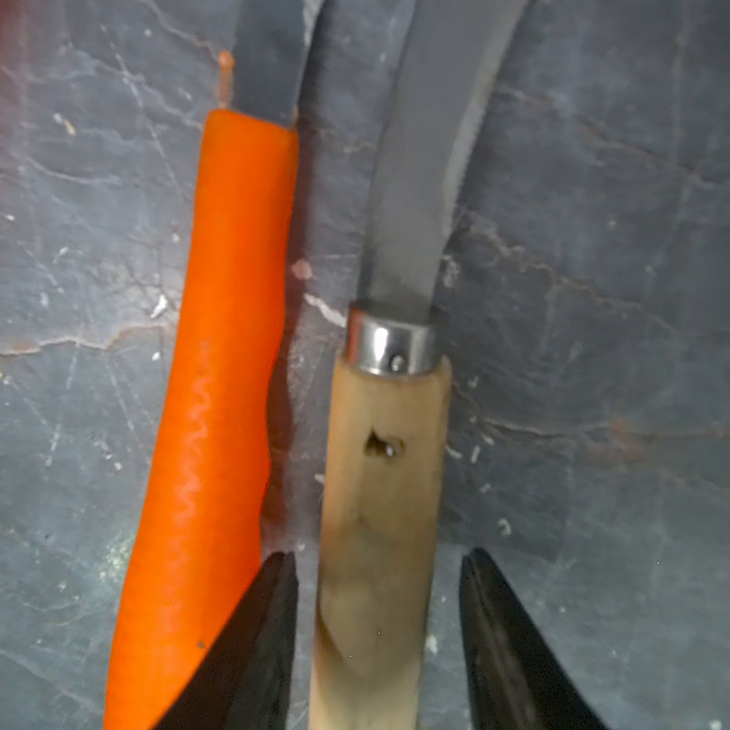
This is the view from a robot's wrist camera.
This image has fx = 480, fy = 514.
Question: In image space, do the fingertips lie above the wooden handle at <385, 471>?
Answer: no

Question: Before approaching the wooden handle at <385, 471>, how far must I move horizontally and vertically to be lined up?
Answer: 0.0 cm right, 3.1 cm up

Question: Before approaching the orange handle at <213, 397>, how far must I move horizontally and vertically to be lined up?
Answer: 3.0 cm left, 3.7 cm up

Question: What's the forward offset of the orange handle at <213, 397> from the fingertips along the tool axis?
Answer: 0.6 cm

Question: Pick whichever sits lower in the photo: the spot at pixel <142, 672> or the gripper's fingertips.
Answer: the spot at pixel <142, 672>

